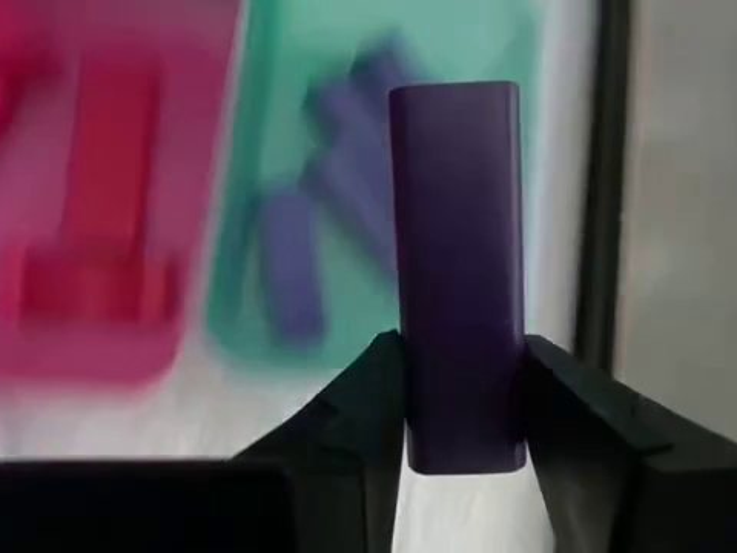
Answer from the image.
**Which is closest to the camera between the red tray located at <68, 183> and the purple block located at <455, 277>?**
The purple block.

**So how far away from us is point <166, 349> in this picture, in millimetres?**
~235mm.

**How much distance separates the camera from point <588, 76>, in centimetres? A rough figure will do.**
~32cm.

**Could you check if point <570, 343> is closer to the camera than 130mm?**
No.

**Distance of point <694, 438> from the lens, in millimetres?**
~61mm.

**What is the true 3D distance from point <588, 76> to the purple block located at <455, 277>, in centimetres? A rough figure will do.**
~30cm.

